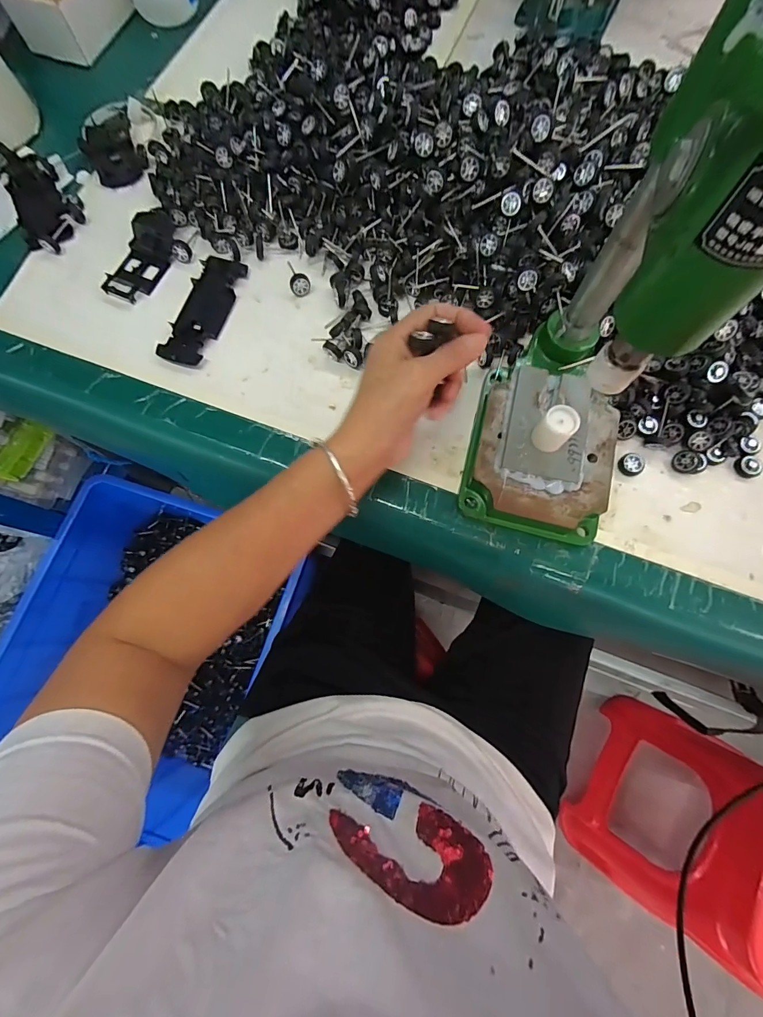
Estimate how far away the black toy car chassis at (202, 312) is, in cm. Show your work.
Endpoints: (232, 261), (175, 364)
Physical size ≈ 11.6 cm
Size in the image = √((232 - 175)² + (364 - 261)²) = 118 px
Focal length ≈ 410 px
Distance from the camera = focal length × physical size / size in the image = 410 × 11.6 / 118 = 40.3 cm
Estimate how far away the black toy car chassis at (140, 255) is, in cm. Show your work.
Endpoints: (166, 211), (124, 300)
Physical size ≈ 10.0 cm
Size in the image = √((166 - 124)² + (300 - 211)²) = 98 px
Distance from the camera = focal length × physical size / size in the image = 410 × 10.0 / 98 = 41.8 cm
